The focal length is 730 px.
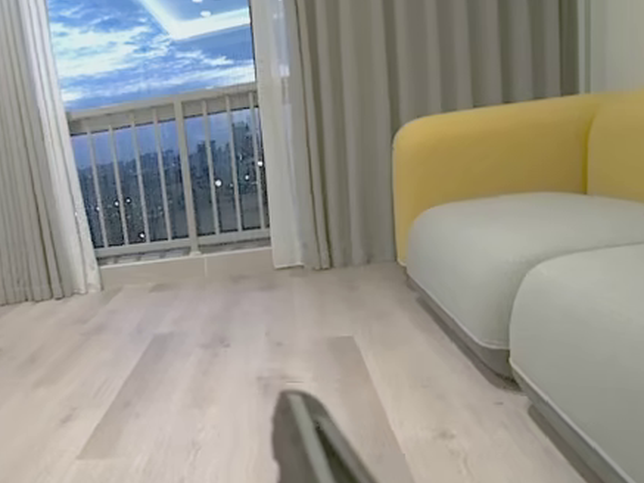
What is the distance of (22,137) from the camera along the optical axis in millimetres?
3546

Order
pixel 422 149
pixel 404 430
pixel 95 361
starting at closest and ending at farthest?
pixel 404 430, pixel 95 361, pixel 422 149

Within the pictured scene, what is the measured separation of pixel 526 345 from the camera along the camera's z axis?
1646 mm

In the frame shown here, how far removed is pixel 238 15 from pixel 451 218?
6.640 feet

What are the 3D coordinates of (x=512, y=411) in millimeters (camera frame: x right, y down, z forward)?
(408, 383, 1771)

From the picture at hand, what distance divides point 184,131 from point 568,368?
2885mm

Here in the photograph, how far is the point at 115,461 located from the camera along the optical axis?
5.189 feet

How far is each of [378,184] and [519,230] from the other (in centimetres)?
186.5

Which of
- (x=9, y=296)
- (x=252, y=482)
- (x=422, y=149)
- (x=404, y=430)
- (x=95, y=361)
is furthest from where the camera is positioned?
(x=9, y=296)

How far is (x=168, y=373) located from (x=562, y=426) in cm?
115.6

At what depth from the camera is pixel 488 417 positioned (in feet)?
5.715

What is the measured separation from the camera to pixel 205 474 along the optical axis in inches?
58.64

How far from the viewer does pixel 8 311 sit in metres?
3.416

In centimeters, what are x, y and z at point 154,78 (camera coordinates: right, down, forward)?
(-88.3, -87.2, 391.3)

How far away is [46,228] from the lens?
359.7cm

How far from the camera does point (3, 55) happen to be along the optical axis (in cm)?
351.0

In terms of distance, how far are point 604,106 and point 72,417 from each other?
202.7 cm

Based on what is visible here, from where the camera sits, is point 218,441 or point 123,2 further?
point 123,2

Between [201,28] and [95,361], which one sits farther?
[201,28]

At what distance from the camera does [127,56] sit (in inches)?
153.03

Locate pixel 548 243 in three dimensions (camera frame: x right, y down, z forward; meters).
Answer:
(0.490, 0.012, 1.841)

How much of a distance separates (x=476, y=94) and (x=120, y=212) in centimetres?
186.1

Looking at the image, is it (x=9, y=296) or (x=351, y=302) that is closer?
(x=351, y=302)
